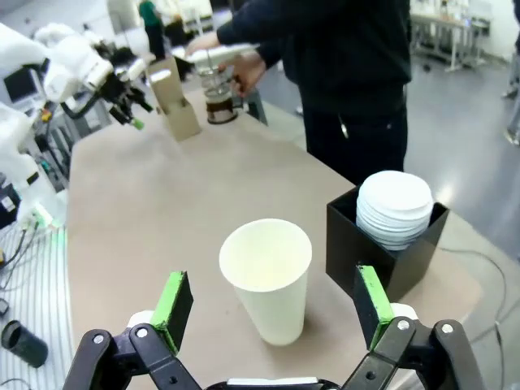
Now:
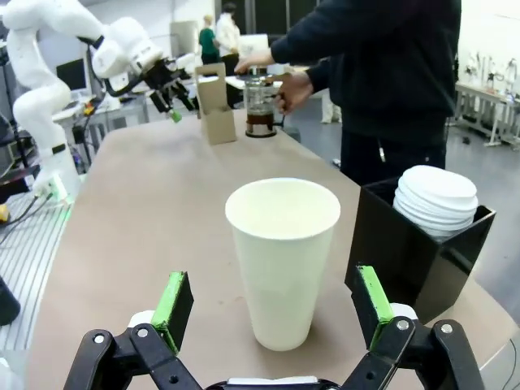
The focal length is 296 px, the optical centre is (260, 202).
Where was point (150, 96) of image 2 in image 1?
[109, 111]
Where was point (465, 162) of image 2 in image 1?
[427, 90]
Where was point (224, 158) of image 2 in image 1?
[194, 156]
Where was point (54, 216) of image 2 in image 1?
[47, 244]
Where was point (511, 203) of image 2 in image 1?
[480, 127]
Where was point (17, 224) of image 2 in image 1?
[15, 262]
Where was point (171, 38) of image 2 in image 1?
[111, 17]
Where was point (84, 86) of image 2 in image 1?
[35, 90]
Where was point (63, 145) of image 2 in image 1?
[36, 174]
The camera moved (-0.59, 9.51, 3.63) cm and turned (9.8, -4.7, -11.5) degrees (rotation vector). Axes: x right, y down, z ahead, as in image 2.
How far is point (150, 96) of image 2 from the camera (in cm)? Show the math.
Match in image 1: (109, 111)
Lens distortion: too large to triangulate
Estimated depth ≈ 69.8 cm
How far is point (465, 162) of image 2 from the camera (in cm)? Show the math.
Match in image 1: (427, 90)
Lens distortion: too large to triangulate
Estimated depth ≈ 294.0 cm
